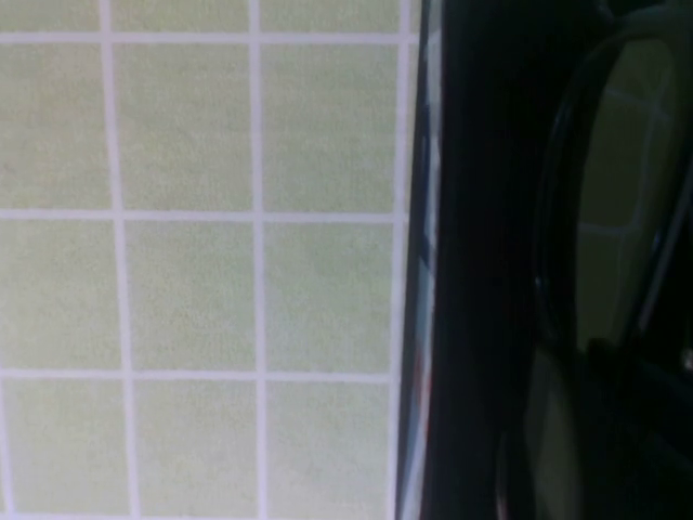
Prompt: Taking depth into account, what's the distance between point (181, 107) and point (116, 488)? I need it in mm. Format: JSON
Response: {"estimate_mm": 118}

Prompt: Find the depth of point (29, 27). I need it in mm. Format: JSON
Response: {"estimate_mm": 178}

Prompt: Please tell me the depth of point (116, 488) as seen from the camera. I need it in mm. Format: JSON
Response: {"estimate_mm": 206}

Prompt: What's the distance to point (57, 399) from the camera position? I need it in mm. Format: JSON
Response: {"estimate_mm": 200}

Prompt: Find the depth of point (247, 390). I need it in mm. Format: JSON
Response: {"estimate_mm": 199}

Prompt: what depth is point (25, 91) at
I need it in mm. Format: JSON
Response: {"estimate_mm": 182}

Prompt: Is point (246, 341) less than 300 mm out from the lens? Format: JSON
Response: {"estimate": true}

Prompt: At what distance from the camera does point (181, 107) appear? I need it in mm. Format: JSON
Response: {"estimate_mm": 182}

